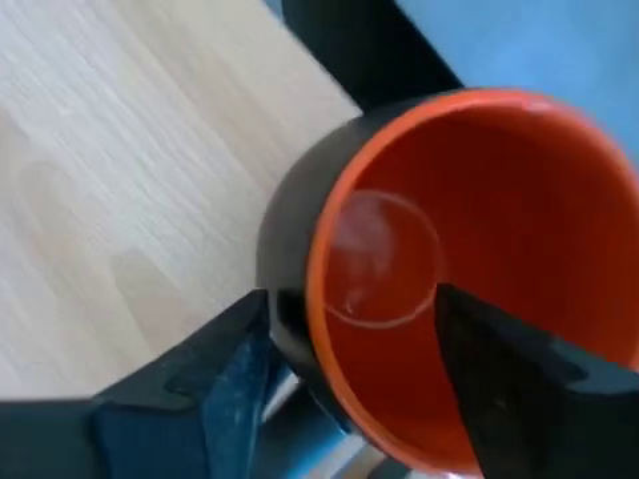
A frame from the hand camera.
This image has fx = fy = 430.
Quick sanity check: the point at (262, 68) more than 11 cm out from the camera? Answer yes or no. Yes.
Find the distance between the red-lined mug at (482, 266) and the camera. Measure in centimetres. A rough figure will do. Roughly 17 cm.
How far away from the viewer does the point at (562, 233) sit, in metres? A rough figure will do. Roughly 0.13 m.
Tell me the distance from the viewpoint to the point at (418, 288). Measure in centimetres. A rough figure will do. Roughly 19 cm.
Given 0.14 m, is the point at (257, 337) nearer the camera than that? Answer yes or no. Yes.
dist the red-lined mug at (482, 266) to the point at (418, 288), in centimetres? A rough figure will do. Roughly 3 cm.
